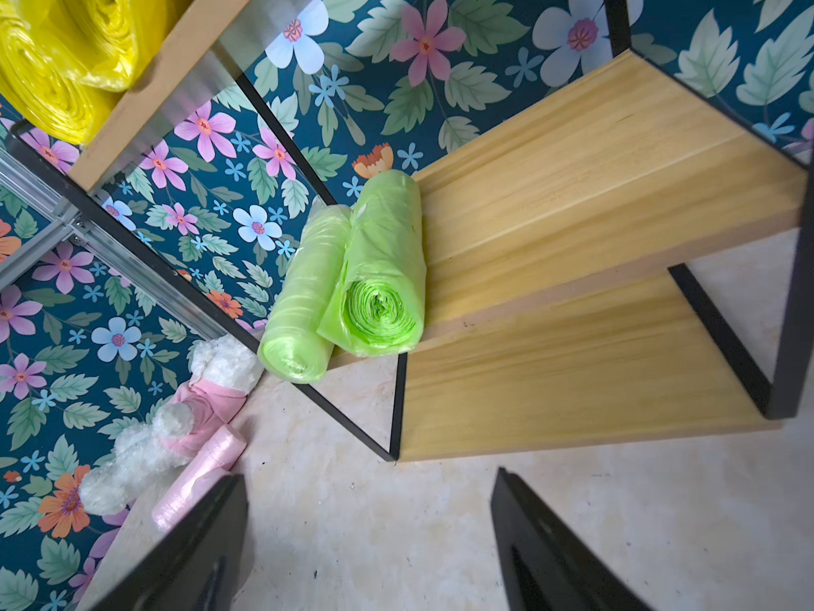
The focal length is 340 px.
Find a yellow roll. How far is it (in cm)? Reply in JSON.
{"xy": [66, 107], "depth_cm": 15.2}
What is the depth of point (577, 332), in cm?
32.2
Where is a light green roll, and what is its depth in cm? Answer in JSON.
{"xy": [372, 322], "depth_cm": 20.6}
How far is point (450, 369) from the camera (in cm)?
38.2
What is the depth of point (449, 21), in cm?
34.5
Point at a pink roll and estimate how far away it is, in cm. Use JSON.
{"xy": [222, 450], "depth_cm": 49.6}
